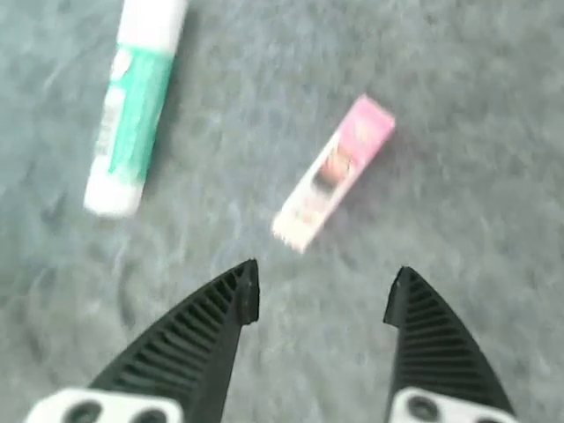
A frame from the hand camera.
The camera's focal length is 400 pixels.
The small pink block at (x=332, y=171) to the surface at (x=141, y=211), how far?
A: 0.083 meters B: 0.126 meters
A: 0.083 meters
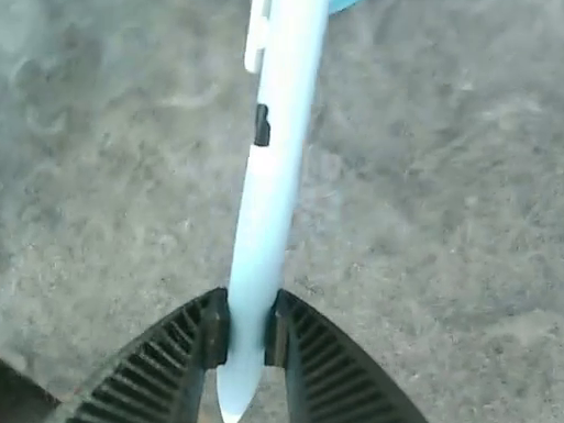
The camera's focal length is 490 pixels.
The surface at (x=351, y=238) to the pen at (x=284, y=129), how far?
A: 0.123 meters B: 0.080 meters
A: 0.123 meters
